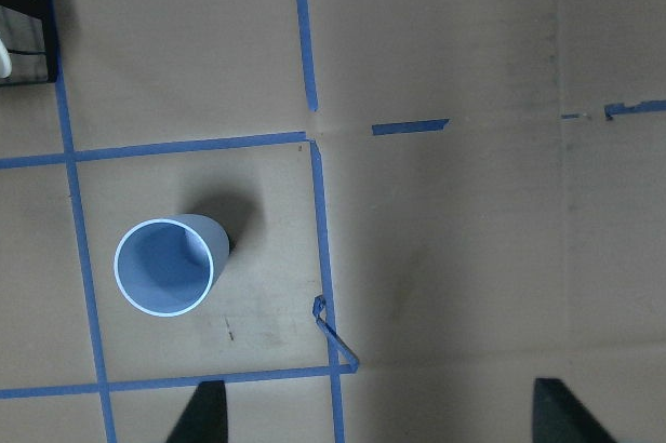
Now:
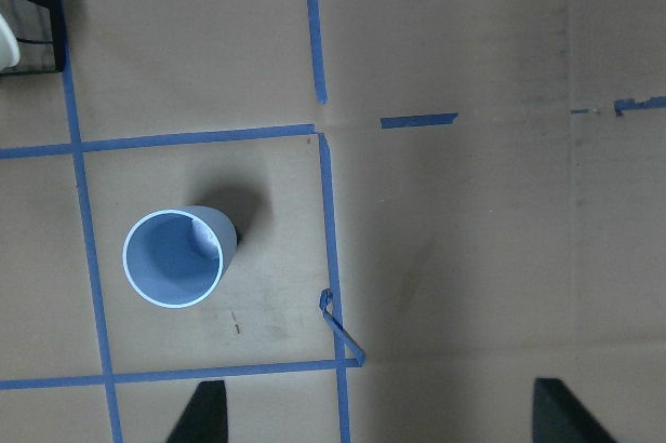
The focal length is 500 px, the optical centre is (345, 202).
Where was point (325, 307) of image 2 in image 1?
[319, 313]
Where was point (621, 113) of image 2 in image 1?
[611, 118]
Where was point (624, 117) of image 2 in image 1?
[614, 121]
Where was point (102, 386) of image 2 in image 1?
[96, 394]
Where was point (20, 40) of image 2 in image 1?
[11, 52]
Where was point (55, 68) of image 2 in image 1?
[48, 78]
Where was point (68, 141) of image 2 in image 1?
[61, 150]
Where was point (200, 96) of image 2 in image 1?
[192, 105]
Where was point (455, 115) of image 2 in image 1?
[446, 121]
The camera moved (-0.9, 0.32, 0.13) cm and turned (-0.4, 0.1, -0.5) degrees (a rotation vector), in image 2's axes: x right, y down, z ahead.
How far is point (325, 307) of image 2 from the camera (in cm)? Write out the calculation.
Same point in image 1: (319, 313)
Lens distortion: small
Without the rotation = (319, 313) rotated by (0.4, -0.1, 0.5) degrees = (317, 309)
Shift in x = 317 − 325 = -8 px, too small to triangulate
Depth ≈ 50.2 cm
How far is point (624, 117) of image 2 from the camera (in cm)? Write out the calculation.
Same point in image 1: (614, 121)
Lens distortion: small
Without the rotation = (614, 121) rotated by (0.4, -0.1, 0.5) degrees = (614, 120)
Shift in x = 614 − 624 = -10 px
Pixels from centre = 614 − 345 = 269 px
Depth = (focal length × move right − pixels from centre × move ahead) ÷ shift = (500 × (-0.9) − 269 × 0.13) ÷ (-10) = (-450 − 34.97) ÷ (-10) = -484.97 ÷ (-10) = 48.5 cm
